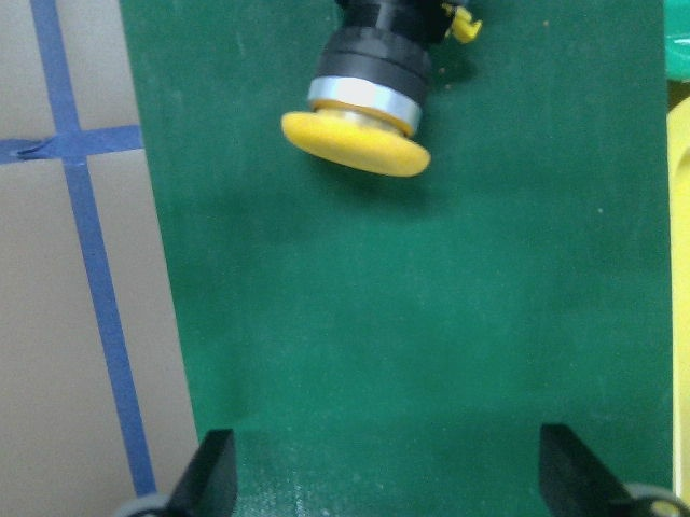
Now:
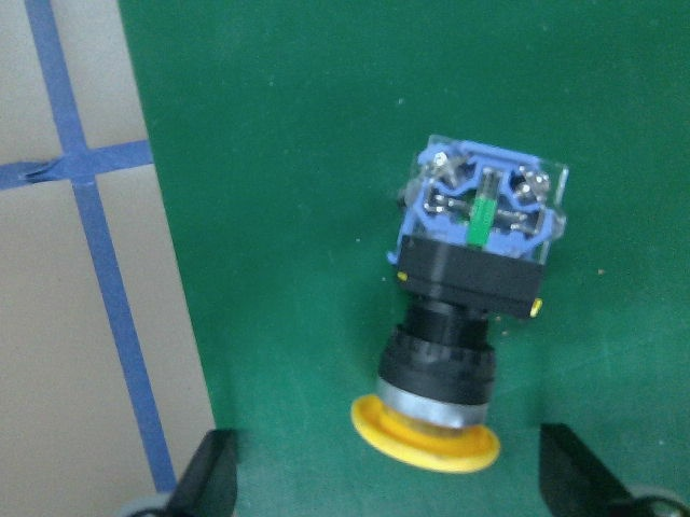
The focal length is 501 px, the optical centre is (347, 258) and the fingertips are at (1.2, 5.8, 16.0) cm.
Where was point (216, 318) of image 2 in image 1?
[196, 284]
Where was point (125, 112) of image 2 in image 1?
[119, 97]
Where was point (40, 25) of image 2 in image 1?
[41, 7]
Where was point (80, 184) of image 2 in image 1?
[71, 164]
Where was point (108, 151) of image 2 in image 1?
[100, 133]
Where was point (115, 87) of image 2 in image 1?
[111, 71]
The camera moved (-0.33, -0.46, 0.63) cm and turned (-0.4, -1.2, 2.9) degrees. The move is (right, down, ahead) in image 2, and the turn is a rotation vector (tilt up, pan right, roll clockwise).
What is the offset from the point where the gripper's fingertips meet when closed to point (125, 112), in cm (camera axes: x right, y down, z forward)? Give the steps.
Same point in image 1: (119, 97)
Lens distortion: small
Without the rotation = (119, 97) rotated by (0.4, 1.2, -2.9) degrees = (123, 106)
Parallax in y = 106 - 112 = -6 px, too small to triangulate
Estimated depth ≈ 20.1 cm
Right of the camera = (x - centre x) · depth / focal length = (125 - 347) · 20.1 / 501 = -8.9 cm
Down from the camera = (y - centre y) · depth / focal length = (112 - 258) · 20.1 / 501 = -5.9 cm
Offset = (right, down, depth) - fingertips = (-8.9, -5.9, 20.1) - (1.2, 5.8, 16.0) = (-10.1, -11.7, 4.1) cm
Between the fingers? no
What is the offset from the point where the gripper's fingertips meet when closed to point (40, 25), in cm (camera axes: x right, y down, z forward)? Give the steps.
Same point in image 1: (41, 7)
Lens distortion: small
Without the rotation = (41, 7) rotated by (0.4, 1.2, -2.9) degrees = (42, 21)
Parallax in y = 21 - 25 = -4 px, too small to triangulate
Estimated depth ≈ 19.6 cm
Right of the camera = (x - centre x) · depth / focal length = (40 - 347) · 19.6 / 501 = -12.0 cm
Down from the camera = (y - centre y) · depth / focal length = (25 - 258) · 19.6 / 501 = -9.1 cm
Offset = (right, down, depth) - fingertips = (-12.0, -9.1, 19.6) - (1.2, 5.8, 16.0) = (-13.2, -14.9, 3.6) cm
Between the fingers? no
